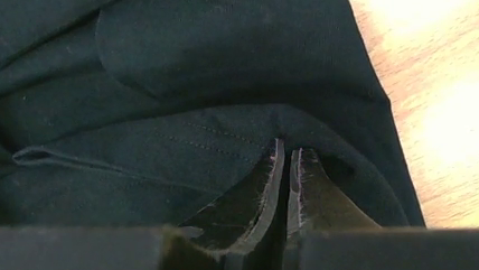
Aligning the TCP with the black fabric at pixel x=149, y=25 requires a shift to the left.
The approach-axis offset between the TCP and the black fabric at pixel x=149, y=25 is 0.043 metres.
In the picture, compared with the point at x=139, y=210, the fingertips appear higher.
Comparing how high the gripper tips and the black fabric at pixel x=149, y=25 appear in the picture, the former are lower.
